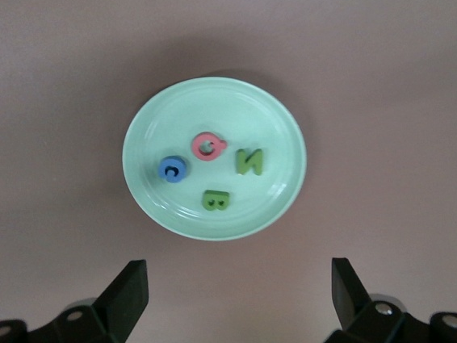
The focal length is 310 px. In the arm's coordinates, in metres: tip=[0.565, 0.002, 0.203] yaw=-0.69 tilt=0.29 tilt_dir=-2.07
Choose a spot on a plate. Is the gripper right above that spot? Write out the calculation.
Plate: at (162, 128)
Going straight down, the gripper lands at: (237, 133)
Error right in the picture ≈ -0.082 m
Error up in the picture ≈ 0.009 m
Picture right, in the arm's axes = (cos(yaw), sin(yaw)) = (cos(-0.69), sin(-0.69)) = (0.771, -0.637)
Picture up, in the arm's axes = (-sin(yaw), cos(yaw)) = (0.637, 0.771)
Move = error right × picture right + error up × picture up = -0.082 × (0.771, -0.637) + 0.009 × (0.637, 0.771) = (-0.057, 0.059) m
Target = tip + move = (0.565, 0.002) + (-0.057, 0.059) = (0.508, 0.061) m
Distance to move = √((-0.057)² + 0.059²) = 0.082 m
Lined up (within 0.02 m)? 0.082 ≥ 0.02, so no
